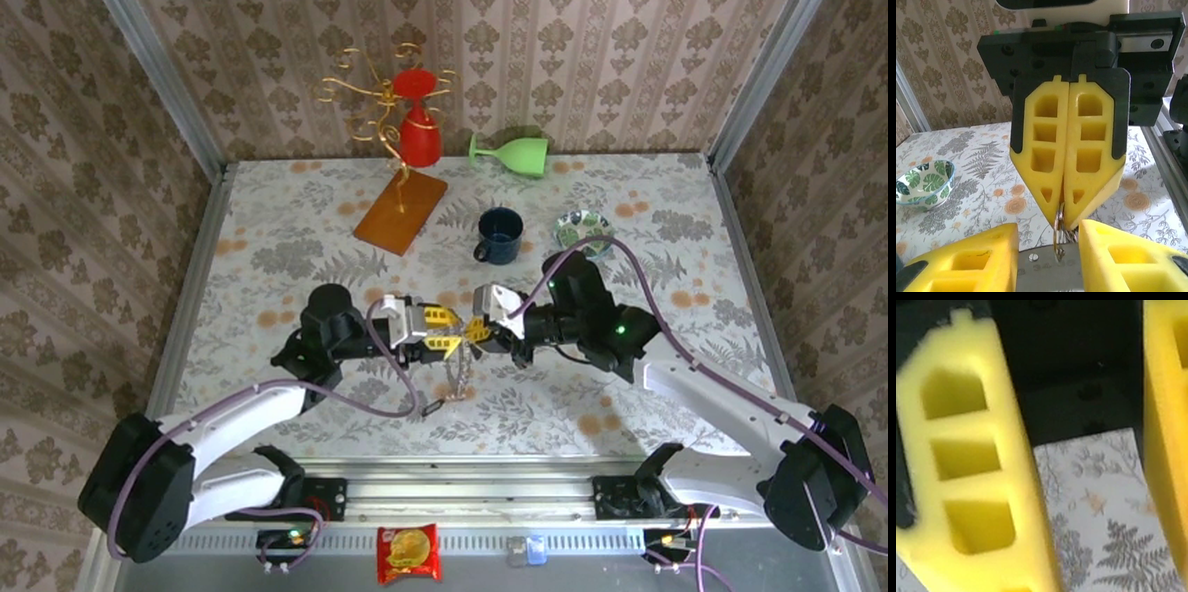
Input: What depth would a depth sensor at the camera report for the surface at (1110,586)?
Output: about 34.3 centimetres
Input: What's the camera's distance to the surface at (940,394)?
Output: about 10.6 centimetres
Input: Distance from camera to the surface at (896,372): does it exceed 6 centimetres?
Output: yes
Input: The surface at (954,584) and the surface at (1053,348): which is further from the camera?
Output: the surface at (1053,348)
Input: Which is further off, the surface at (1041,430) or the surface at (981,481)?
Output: the surface at (1041,430)
